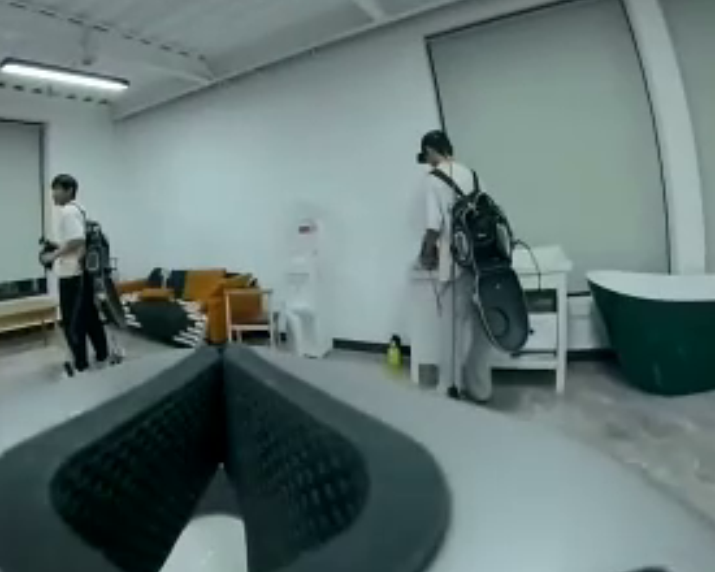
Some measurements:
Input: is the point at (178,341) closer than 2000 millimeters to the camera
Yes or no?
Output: No
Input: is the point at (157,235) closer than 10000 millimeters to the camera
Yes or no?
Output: Yes
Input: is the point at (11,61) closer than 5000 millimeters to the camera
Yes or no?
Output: Yes
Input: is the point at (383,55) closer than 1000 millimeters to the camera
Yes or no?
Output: No
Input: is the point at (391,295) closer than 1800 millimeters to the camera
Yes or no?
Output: No
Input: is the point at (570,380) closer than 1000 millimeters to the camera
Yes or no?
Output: No
